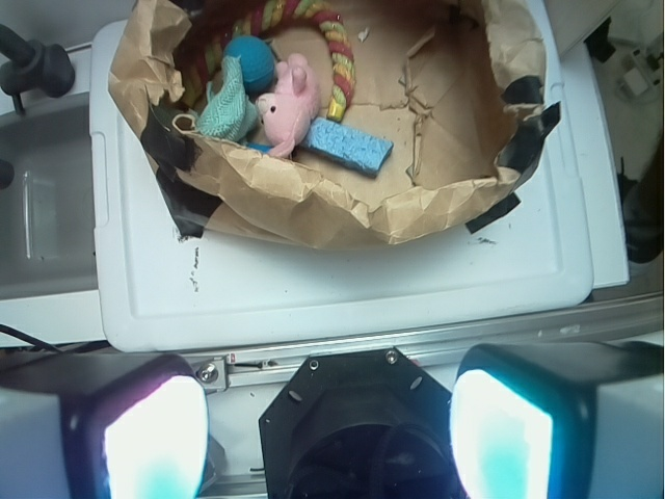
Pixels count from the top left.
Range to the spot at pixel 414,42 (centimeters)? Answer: 28.2 cm
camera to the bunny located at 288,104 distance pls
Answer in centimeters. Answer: 24.8 cm
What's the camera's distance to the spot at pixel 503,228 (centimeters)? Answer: 27.4 cm
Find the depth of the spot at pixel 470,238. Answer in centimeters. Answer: 27.4 cm
